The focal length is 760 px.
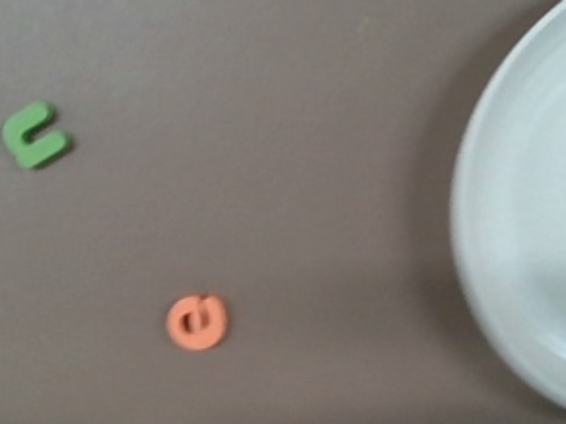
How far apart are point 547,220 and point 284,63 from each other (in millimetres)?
133

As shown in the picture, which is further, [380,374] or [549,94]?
[380,374]

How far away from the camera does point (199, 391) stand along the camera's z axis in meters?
0.349

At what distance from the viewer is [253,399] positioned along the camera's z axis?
0.349 m

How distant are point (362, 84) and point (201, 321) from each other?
0.127 metres

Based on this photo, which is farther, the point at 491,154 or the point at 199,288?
the point at 199,288

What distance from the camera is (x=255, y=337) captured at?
0.346 meters

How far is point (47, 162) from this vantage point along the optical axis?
339mm

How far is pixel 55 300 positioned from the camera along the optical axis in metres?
0.346

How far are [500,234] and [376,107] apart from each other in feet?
0.253

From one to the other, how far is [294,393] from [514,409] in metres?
0.102

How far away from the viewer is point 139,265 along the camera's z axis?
1.128 feet

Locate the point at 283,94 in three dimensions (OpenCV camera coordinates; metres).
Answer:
(0.000, -0.051, 0.334)

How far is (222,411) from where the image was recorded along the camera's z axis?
13.78 inches

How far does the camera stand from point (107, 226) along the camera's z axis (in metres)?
0.342

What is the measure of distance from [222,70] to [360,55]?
0.060m

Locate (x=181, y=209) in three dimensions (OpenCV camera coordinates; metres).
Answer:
(-0.046, -0.001, 0.341)

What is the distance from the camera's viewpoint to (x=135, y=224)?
342mm

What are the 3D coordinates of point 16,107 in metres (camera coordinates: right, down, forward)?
(-0.119, -0.046, 0.338)

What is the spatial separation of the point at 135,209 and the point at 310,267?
0.084 m
